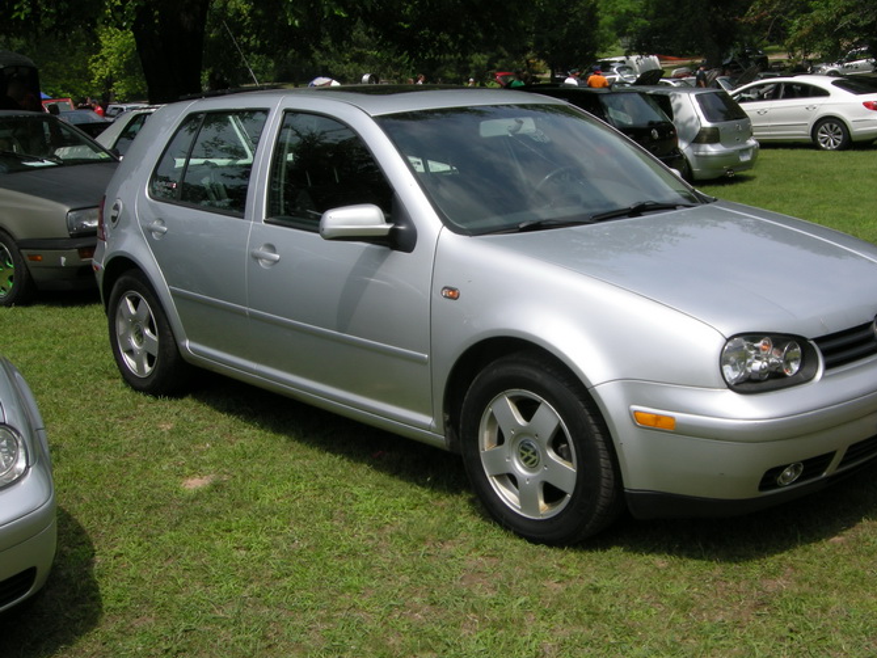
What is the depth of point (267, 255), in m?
4.197
